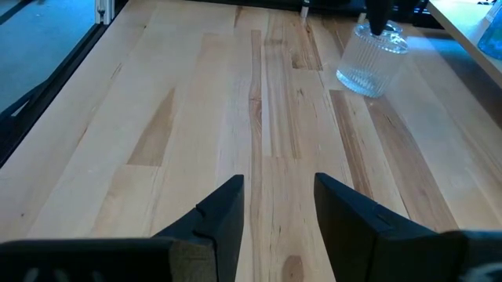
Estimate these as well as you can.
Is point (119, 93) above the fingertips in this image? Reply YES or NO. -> YES
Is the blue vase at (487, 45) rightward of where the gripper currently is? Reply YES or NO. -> YES
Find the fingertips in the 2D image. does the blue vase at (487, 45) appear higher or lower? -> higher
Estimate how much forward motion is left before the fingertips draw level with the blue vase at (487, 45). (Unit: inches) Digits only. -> 10.6
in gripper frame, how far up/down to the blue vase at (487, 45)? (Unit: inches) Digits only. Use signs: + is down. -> -2.2
